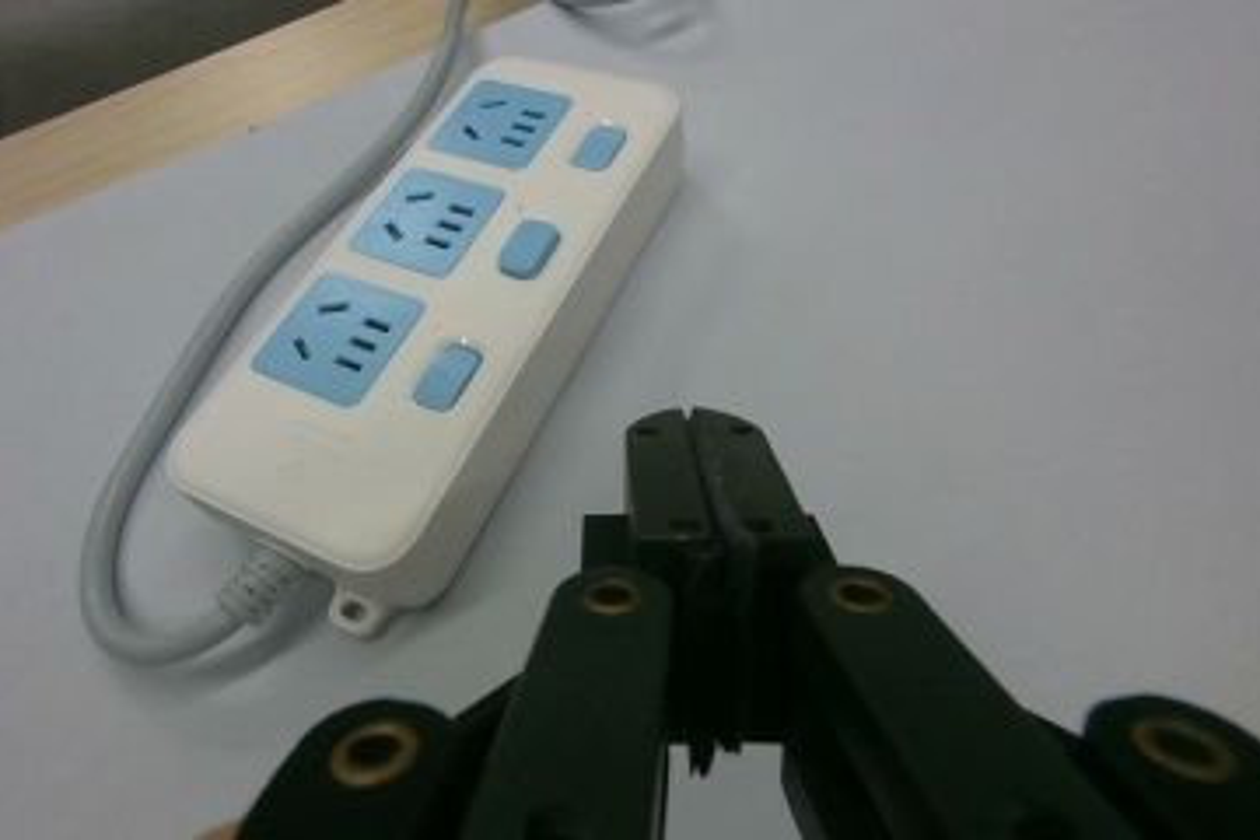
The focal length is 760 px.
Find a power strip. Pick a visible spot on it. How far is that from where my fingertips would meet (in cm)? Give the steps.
Where the fingertips would meet: at (691, 471), depth ≈ 11.4 cm
Power strip: at (351, 446), depth ≈ 17.5 cm
Ahead = object depth - fingertip depth = 17.5 - 11.4 = 6.1 cm
Right of the fingertips ≈ -7.3 cm
Down from the fingertips ≈ -0.2 cm
Straight-line distance = sqrt(ahead^2 + right^2 + down^2) = sqrt(6.1^2 + (-7.3)^2 + (-0.2)^2) = 9.5 cm
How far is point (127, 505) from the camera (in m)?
0.205
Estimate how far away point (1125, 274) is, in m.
0.217
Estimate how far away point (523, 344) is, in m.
0.186
